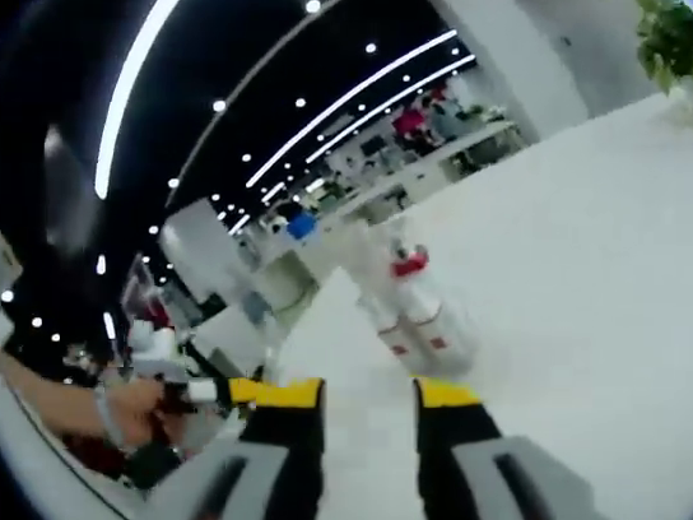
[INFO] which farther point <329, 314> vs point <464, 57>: Point <464, 57>.
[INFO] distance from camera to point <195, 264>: 13.1 feet.
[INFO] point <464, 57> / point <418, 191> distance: 14.5 feet.
